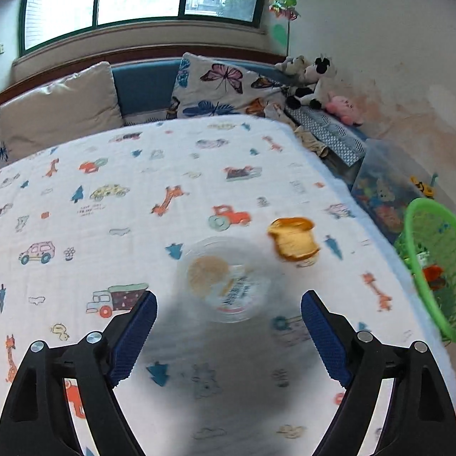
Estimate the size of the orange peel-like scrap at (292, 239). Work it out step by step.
Actual size ≈ 4.4 cm
Edge pixels: (288, 217), (297, 262)
Apparent size = sqrt((297 - 288)^2 + (262 - 217)^2) = 46 px
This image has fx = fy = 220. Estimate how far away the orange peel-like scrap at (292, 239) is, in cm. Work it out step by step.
Depth = focal length * actual size / apparent size = 220 * 4.4 / 46 = 21.0 cm
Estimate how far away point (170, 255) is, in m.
0.193
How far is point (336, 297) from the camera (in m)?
0.185
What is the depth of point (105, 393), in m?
0.043
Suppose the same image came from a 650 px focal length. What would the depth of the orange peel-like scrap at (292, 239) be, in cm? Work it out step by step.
Depth = focal length * actual size / apparent size = 650 * 4.4 / 46 = 62.2 cm
